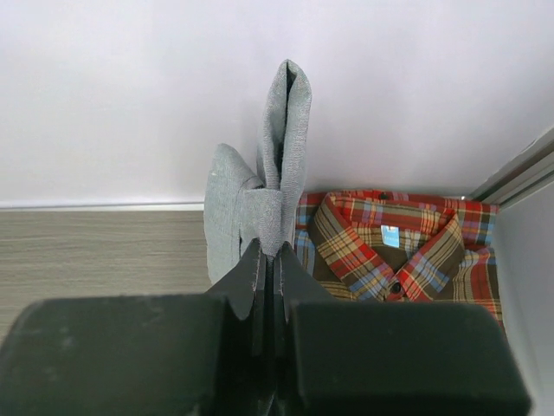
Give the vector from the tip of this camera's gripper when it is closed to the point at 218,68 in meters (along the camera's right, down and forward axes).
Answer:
(-0.038, -0.113, 0.081)

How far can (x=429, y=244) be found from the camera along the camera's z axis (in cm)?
37.8

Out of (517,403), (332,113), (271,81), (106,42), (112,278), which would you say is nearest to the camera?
(517,403)

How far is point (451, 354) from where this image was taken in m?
0.03

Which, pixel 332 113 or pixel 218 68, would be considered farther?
pixel 332 113

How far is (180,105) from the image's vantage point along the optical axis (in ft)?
0.88

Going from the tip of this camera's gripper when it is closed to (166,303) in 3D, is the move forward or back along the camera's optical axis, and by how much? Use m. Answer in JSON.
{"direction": "back", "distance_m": 0.114}

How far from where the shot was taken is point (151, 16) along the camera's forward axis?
0.626 ft

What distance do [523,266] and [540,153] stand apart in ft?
0.44

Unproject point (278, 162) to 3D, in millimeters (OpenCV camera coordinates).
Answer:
(0, -18, 136)

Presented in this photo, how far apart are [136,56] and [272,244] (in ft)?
0.56

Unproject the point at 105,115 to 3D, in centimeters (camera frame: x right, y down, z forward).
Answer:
(-14.3, -7.6, 27.8)

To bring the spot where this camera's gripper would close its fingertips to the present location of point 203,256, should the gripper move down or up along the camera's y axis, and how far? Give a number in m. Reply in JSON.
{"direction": "down", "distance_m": 0.043}

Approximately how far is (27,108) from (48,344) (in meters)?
0.31

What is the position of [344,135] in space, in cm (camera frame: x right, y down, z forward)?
(6.1, -6.6, 31.3)

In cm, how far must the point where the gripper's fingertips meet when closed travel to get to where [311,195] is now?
26.6

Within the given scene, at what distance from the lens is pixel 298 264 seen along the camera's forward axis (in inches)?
4.35

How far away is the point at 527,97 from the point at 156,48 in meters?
0.28

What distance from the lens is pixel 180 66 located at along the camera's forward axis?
0.747ft

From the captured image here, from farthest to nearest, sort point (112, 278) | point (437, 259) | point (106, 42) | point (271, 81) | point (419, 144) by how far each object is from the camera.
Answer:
point (112, 278)
point (437, 259)
point (419, 144)
point (271, 81)
point (106, 42)

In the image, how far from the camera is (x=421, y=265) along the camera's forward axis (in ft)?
1.21

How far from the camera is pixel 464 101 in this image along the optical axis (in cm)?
26.8

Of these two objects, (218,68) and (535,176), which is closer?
(218,68)

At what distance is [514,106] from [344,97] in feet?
0.47

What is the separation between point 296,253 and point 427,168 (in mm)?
173

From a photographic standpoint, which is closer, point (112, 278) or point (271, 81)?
point (271, 81)

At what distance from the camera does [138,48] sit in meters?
0.21
